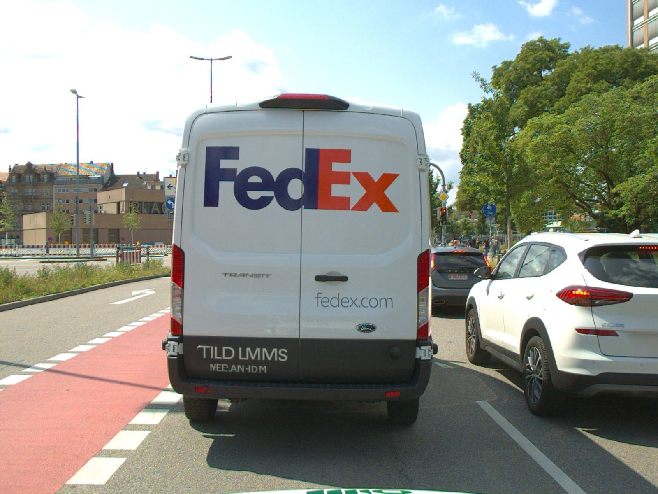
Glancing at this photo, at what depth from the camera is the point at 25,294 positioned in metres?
15.8

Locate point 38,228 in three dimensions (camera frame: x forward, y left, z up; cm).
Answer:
(7569, 3321, 206)

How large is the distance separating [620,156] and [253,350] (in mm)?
28771

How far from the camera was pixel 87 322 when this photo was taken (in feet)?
40.5

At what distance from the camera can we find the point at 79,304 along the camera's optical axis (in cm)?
1545

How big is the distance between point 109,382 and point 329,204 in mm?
3905

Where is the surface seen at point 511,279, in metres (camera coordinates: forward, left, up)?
(7.64, -2.10, -0.35)

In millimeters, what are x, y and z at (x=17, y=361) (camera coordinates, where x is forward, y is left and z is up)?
(8381, 3940, -1379)

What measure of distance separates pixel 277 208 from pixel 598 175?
33359mm

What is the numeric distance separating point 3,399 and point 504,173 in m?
16.5

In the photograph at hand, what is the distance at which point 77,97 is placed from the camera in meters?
51.9

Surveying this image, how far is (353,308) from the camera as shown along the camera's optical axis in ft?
15.5

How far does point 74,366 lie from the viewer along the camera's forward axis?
809cm

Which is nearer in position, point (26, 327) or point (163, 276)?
point (26, 327)

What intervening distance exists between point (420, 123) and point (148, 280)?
21.1m

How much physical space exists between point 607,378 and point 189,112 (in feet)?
12.7

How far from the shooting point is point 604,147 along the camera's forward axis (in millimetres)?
30985

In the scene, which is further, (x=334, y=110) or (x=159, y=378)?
(x=159, y=378)

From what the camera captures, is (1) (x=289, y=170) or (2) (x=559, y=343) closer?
(1) (x=289, y=170)

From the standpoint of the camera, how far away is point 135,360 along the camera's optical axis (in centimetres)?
857

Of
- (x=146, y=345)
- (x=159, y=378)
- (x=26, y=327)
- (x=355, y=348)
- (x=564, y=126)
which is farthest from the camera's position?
(x=564, y=126)

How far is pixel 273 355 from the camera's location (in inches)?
187

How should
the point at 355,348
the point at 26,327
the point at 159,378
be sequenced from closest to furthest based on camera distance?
the point at 355,348, the point at 159,378, the point at 26,327
